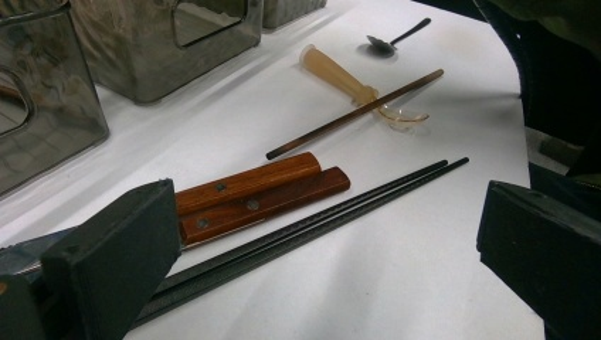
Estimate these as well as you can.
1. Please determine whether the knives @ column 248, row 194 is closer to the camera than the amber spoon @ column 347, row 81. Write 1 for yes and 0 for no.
1
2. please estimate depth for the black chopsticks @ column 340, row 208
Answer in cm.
17.8 centimeters
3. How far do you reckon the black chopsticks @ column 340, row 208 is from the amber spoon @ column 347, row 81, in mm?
132 millimeters
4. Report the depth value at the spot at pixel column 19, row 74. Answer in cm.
13.1 centimeters
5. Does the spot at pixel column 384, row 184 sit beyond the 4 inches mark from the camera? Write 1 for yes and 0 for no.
1
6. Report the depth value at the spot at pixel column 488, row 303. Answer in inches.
6.0 inches
